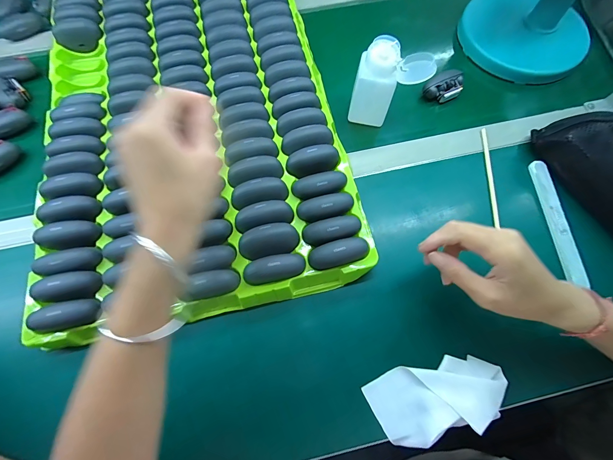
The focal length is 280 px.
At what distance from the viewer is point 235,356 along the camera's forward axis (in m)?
0.316

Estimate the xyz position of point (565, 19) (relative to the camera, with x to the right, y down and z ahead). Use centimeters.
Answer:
(41.1, -33.4, 45.1)

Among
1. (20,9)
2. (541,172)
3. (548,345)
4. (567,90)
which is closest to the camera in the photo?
(548,345)

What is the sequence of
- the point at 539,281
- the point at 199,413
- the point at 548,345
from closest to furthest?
the point at 539,281 < the point at 199,413 < the point at 548,345

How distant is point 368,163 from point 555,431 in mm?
959

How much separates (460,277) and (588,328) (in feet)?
0.366

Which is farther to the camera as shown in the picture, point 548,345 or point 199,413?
point 548,345

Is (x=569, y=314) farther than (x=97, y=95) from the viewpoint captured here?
No

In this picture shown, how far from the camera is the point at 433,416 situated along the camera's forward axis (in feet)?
0.946

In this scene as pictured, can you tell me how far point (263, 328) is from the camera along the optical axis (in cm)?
32.5

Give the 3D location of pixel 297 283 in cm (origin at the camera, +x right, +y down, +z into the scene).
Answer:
(-1.1, 6.4, 33.9)

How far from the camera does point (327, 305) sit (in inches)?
13.04

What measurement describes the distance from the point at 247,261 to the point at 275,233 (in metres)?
0.047

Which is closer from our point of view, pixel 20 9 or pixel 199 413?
pixel 199 413

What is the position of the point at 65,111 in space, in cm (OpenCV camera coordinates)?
(-31.9, -15.7, 37.6)

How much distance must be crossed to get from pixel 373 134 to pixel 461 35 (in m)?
0.240

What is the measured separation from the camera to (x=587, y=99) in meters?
0.520

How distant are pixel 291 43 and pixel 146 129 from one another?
328mm

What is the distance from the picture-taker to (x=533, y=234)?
0.385 meters

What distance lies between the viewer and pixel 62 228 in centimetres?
32.0

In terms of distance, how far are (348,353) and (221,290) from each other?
0.157 m

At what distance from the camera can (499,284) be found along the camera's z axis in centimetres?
24.8

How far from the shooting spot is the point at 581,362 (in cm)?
31.1
